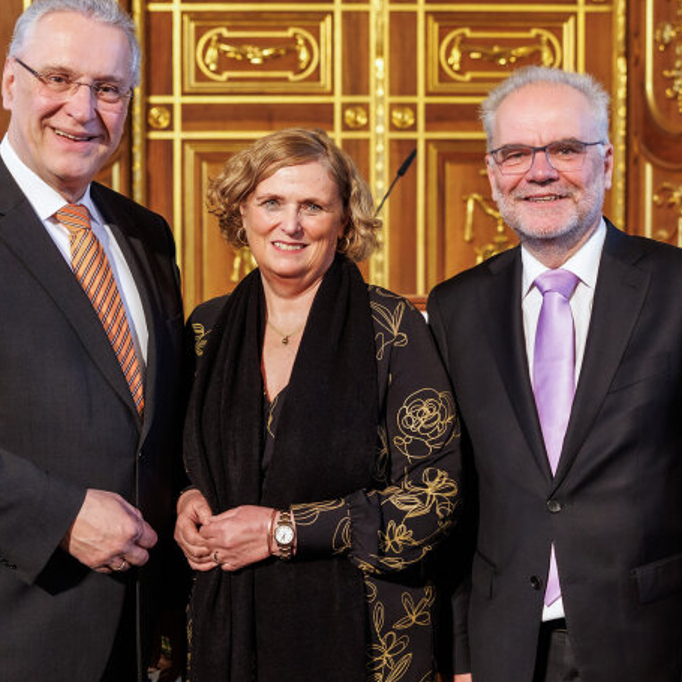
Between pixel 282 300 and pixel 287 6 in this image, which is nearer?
pixel 282 300

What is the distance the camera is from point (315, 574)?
5.77 feet

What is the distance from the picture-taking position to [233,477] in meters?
1.78

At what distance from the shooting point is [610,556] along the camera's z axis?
1695 mm

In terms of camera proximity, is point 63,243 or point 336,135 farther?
point 336,135

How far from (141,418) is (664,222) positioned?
350 cm

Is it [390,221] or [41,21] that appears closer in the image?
[41,21]

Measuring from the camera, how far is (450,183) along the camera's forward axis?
498 cm

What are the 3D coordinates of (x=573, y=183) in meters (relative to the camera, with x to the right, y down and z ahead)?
(0.38, -0.26, 1.80)

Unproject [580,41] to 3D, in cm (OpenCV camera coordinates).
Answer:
(107, -134, 495)

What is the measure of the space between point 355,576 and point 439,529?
0.16 m

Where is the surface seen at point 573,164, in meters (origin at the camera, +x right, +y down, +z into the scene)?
(0.38, -0.29, 1.81)

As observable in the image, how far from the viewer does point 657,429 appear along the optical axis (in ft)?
5.59

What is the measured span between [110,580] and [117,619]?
0.07 meters

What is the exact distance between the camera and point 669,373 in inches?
67.3

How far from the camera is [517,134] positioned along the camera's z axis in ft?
6.01

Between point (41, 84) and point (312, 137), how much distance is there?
0.47 m

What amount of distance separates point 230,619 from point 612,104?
377cm

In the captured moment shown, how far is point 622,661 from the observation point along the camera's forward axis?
66.7 inches

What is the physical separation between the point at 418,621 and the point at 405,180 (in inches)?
132

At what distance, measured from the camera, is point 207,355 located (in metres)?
1.90
